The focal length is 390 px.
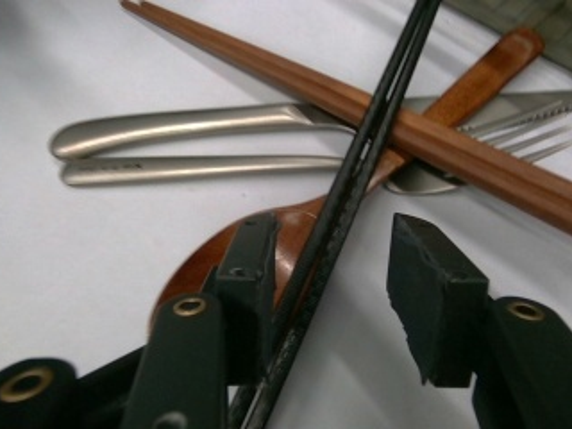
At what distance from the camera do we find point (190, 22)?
19.2 centimetres

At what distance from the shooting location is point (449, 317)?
0.070 metres

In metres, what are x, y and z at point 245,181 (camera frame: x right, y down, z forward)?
(-0.016, -0.013, 0.155)

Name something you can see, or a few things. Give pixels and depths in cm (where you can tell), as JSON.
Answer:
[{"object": "black chopsticks", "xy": [363, 152], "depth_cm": 13.7}, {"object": "fork", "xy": [185, 168], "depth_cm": 15.7}, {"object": "brown chopsticks", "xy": [417, 134], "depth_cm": 13.2}, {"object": "wooden spoon", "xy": [211, 260]}, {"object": "knife", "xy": [185, 126], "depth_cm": 16.6}]

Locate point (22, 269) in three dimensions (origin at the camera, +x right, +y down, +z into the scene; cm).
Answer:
(-10.3, 2.1, 15.4)

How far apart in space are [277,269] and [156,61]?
5.10 inches

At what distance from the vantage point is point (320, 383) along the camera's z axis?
0.397 ft

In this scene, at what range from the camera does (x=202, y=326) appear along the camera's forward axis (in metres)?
0.063

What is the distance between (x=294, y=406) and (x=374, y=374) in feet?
0.088

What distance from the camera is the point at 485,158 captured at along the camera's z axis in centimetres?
12.3

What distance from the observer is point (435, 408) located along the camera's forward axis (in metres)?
0.113

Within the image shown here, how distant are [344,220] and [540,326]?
2.90 inches

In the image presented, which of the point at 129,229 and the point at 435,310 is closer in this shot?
the point at 435,310

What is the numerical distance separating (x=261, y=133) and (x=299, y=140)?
0.054ft

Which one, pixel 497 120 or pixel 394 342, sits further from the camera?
pixel 497 120

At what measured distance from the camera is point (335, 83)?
0.495 feet

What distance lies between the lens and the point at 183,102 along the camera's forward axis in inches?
7.03

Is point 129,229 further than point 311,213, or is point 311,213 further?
point 129,229
